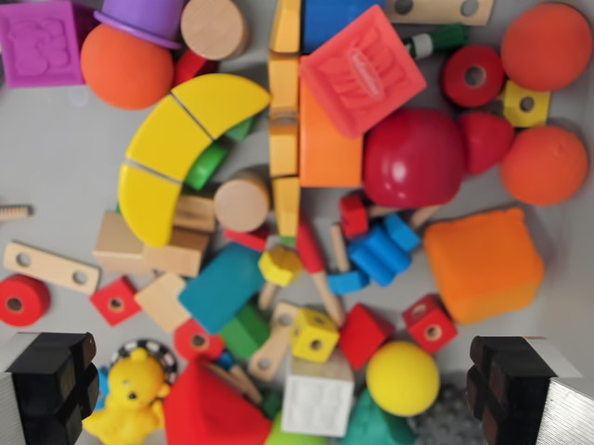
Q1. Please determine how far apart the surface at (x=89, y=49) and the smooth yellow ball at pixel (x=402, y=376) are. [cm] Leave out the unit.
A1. 34.2

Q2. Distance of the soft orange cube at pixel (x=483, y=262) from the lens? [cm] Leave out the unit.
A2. 37.9

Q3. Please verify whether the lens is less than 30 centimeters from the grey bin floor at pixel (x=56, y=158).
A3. no

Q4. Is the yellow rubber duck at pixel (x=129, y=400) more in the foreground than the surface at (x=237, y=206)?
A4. no

